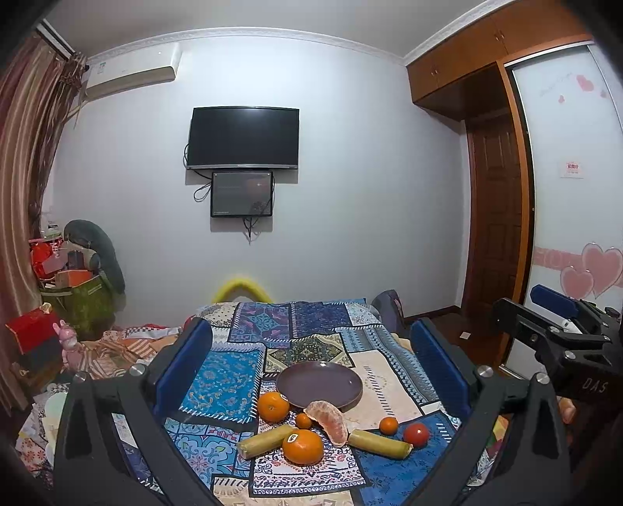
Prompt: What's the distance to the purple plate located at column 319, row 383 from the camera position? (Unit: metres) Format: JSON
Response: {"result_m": 0.498}

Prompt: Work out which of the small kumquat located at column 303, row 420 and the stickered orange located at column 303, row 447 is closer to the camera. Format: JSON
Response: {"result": "stickered orange"}

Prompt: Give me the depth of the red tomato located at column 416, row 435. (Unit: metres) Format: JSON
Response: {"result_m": 0.297}

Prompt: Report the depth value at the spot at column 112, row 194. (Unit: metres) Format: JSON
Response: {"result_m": 1.202}

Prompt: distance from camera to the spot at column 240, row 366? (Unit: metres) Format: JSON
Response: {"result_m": 0.552}

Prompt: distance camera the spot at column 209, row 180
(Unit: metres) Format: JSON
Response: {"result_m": 1.408}

